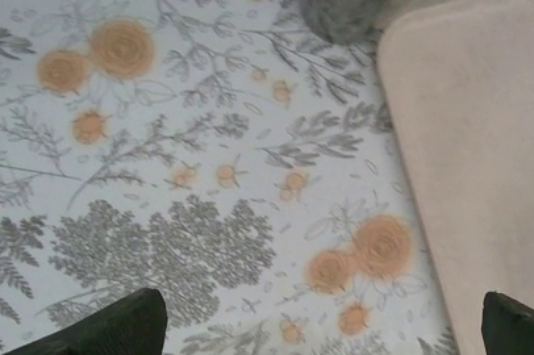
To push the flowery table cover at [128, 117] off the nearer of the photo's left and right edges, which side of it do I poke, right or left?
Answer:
Right.
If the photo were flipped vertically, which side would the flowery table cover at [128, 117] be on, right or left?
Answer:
Left.
